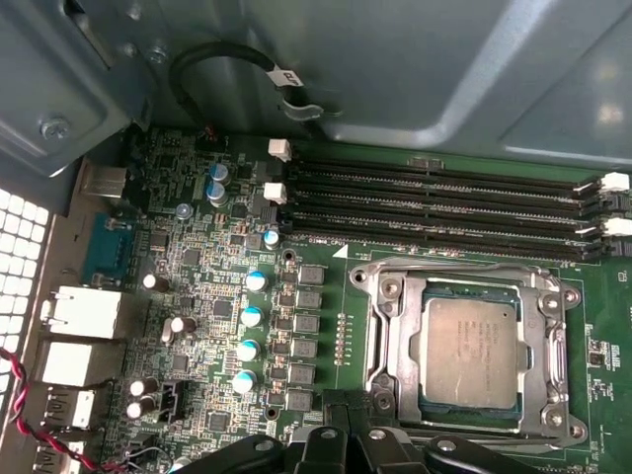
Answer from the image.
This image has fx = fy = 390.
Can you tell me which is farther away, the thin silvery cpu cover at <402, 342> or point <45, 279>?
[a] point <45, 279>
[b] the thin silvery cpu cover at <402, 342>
b
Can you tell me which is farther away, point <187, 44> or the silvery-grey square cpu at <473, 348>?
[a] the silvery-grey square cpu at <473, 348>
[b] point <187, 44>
a
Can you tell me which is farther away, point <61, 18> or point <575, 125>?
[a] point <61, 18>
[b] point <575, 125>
b
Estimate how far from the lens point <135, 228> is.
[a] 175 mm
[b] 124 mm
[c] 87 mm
a
